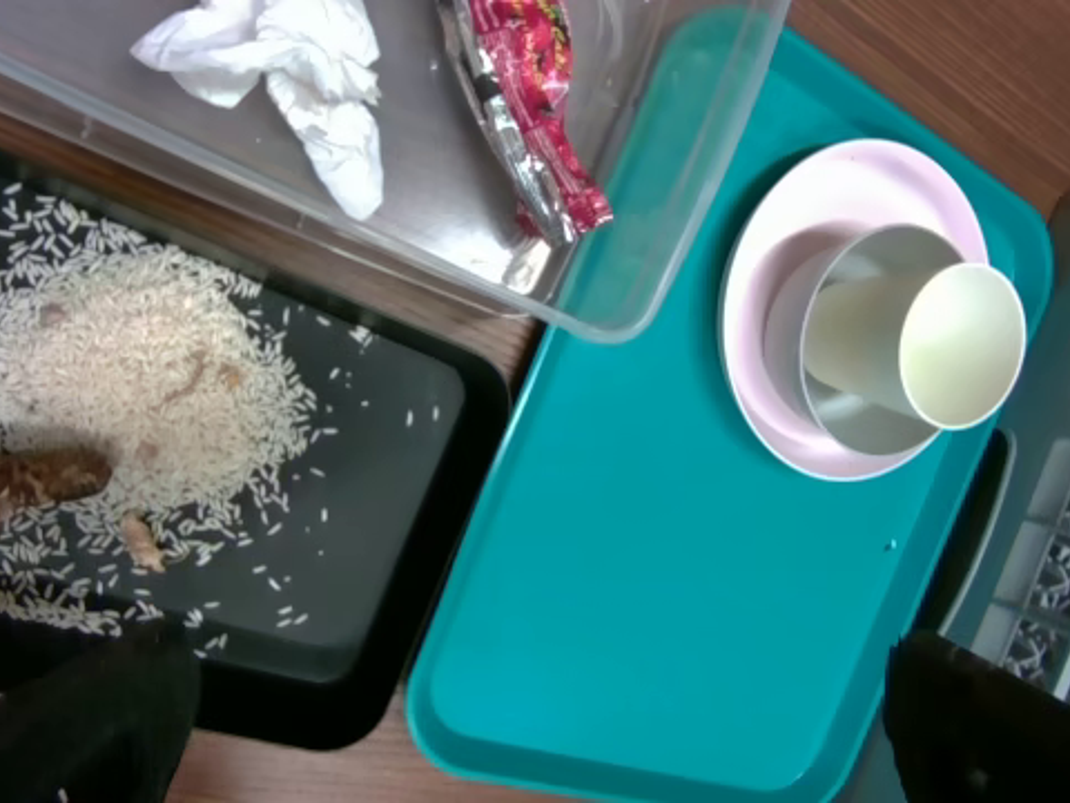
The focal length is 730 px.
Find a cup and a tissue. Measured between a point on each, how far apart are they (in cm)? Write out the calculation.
Cup: at (915, 326), depth ≈ 31.7 cm
Tissue: at (302, 43), depth ≈ 24.5 cm
Difference across the image ≈ 26.2 cm
Depth difference = 31.7 − 24.5 = 7.2 cm
Straight-line distance = √(difference across the image² + depth difference²) = √(26.2² + 7.2²) = 27.2 cm
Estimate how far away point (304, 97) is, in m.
0.27
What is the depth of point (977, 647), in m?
0.42
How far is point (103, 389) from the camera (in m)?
0.29
